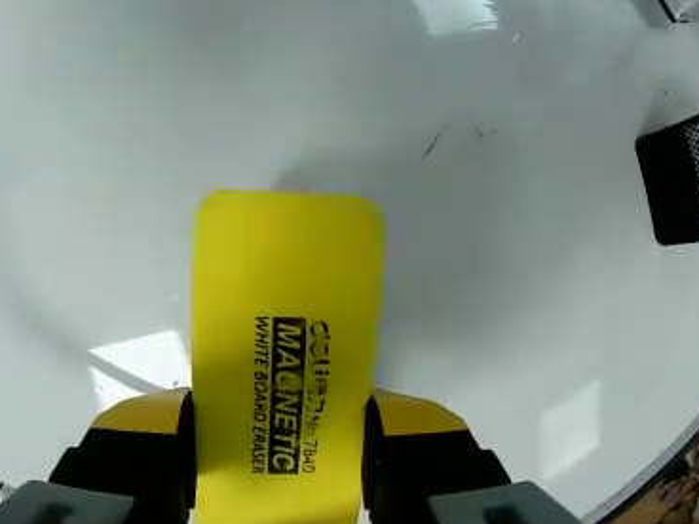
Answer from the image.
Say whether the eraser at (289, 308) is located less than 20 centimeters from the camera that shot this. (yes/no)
Yes

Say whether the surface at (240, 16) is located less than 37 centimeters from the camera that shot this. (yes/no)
Yes

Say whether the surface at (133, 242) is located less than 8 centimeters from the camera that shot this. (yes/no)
No

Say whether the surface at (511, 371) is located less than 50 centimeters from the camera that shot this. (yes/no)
Yes

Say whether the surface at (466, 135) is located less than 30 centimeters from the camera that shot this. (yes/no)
Yes

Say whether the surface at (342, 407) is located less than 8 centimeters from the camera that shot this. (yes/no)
No

